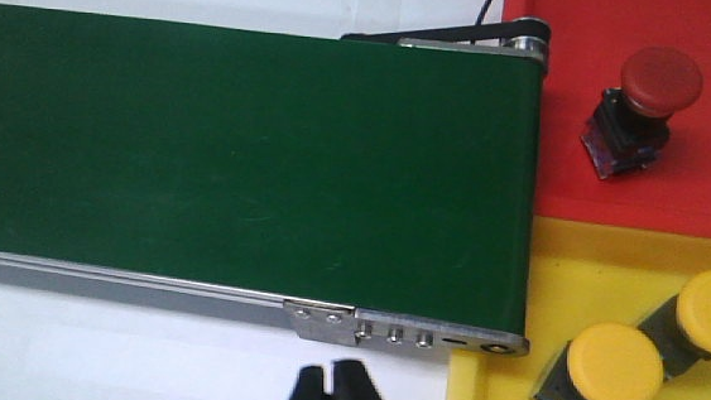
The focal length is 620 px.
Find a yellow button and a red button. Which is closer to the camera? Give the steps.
Yellow button: pixel (613, 358), depth ≈ 26.5 cm
Red button: pixel (661, 77), depth ≈ 31.3 cm
Depths: 26.5 < 31.3
Answer: yellow button
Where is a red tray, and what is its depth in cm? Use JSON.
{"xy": [610, 5], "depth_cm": 42.5}
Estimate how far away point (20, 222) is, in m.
0.317
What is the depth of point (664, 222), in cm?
33.2
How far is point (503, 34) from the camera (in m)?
0.342
